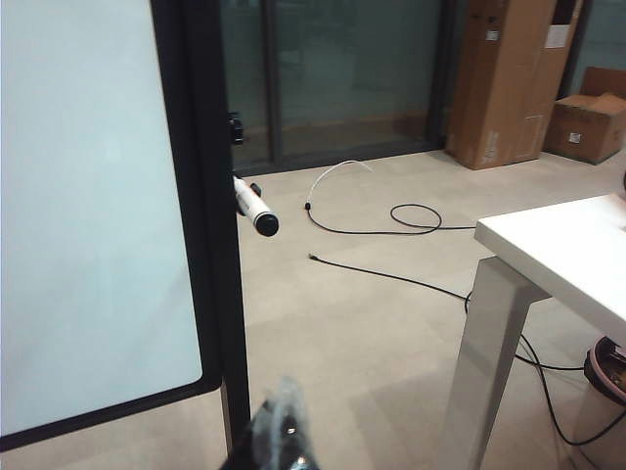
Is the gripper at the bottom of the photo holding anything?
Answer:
No, it doesn't appear to be holding anything.
left/right distance from the fingertips to the whiteboard at <88, 206>
Give it in m.
Answer:
left 0.142 m
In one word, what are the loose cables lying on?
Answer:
Floor
The spot at <254, 208>: how far in front of the fingers, along the direction the hand points, in m?
Answer:
approximately 0.191 m
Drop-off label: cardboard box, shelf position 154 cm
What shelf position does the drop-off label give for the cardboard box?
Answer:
154 cm
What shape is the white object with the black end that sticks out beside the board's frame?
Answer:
A cylinder
how much left or right till im lined up with the spot at <254, 208>
Give it in m.
Answer:
left 0.036 m
